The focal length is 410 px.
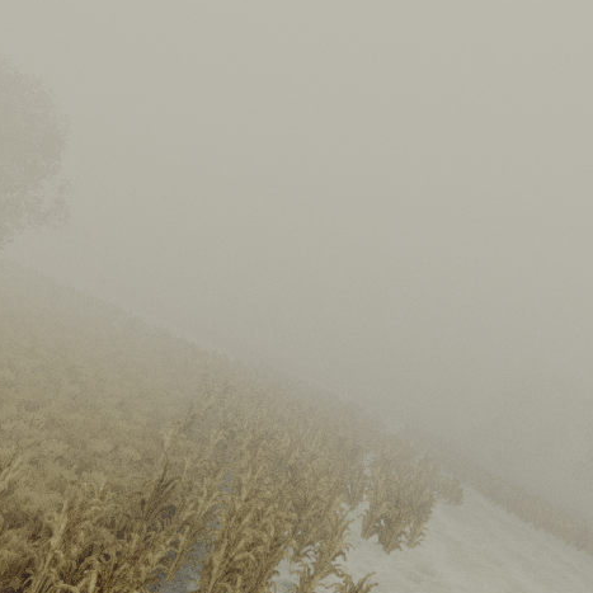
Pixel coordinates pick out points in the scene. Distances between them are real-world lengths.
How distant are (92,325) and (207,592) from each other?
1035 inches

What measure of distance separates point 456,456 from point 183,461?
3281cm

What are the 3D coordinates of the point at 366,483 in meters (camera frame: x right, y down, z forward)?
(2.75, 7.34, 15.34)

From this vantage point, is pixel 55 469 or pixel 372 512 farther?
pixel 372 512

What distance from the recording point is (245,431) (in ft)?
47.3

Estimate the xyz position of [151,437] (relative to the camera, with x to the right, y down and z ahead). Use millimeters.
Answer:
(-4600, 4570, 13067)

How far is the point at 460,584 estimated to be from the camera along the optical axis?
515 inches

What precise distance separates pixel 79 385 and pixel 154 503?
8.99m

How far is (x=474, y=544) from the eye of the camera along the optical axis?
59.0 feet

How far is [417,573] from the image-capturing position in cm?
1257

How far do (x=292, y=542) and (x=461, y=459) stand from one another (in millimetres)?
34465

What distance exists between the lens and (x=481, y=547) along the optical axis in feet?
58.7

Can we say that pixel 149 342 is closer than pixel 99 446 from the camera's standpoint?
No

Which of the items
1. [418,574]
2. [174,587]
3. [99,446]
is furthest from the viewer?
[418,574]

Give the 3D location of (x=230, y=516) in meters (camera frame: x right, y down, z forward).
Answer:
(-1.38, 4.69, 8.45)

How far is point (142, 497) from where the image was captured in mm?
7591

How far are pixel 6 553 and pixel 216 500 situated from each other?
471 cm

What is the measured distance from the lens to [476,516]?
77.0ft

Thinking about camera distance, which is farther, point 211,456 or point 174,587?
point 211,456

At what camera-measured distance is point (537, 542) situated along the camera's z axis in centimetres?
2332

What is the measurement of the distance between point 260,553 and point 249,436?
224 inches

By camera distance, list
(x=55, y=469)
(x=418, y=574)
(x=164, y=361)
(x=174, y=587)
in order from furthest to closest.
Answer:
(x=164, y=361) → (x=418, y=574) → (x=55, y=469) → (x=174, y=587)
